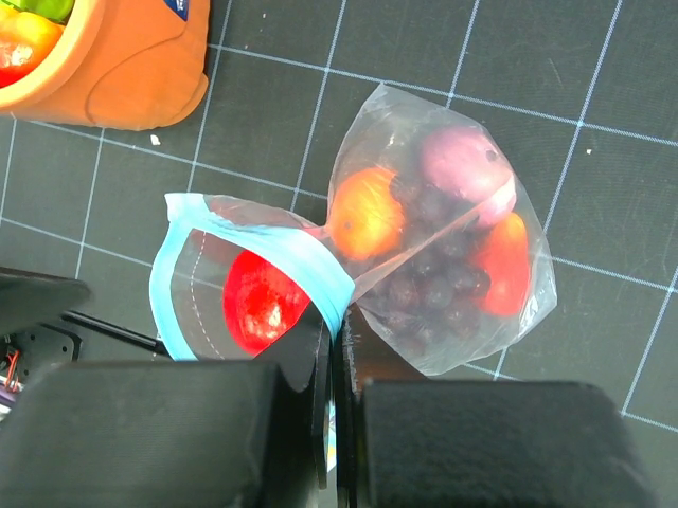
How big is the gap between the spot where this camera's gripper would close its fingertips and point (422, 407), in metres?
0.114

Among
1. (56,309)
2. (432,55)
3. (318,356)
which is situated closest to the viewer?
(318,356)

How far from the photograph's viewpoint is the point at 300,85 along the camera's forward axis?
0.367m

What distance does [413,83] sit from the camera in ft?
1.144

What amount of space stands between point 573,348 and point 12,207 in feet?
1.850

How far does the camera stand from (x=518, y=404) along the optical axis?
33 mm

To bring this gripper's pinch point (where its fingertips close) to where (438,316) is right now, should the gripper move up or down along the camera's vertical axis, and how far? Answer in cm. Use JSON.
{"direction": "down", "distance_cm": 3.5}

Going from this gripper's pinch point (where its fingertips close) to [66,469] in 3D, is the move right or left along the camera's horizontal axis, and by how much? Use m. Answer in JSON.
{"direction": "left", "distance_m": 0.017}

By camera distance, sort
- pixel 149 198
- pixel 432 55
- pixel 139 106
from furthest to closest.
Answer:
pixel 149 198, pixel 432 55, pixel 139 106

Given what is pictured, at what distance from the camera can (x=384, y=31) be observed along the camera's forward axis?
0.350 meters

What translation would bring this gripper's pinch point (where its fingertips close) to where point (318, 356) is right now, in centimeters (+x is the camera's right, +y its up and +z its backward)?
(-0.2, -0.4, 6.0)

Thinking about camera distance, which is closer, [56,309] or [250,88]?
[56,309]

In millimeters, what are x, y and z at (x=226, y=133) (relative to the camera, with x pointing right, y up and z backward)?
(-106, 111, -384)

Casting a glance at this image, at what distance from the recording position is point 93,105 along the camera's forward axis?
28.1 cm

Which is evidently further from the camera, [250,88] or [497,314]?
[250,88]

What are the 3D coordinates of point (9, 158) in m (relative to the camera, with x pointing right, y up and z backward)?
(-0.347, 0.100, -0.430)

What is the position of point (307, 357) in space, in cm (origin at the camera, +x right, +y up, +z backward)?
(-0.7, -2.2, -8.7)

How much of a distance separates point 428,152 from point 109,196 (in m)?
0.313

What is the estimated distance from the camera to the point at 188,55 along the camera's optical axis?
331 millimetres

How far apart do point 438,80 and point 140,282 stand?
0.337 meters

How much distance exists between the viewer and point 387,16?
348 mm

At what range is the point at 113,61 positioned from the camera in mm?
261

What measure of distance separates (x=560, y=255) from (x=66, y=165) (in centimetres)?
47.6

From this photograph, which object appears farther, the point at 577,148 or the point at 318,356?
the point at 577,148

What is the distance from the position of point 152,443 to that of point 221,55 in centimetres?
41.0

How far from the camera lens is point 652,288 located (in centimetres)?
32.8

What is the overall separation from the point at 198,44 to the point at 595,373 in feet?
1.406
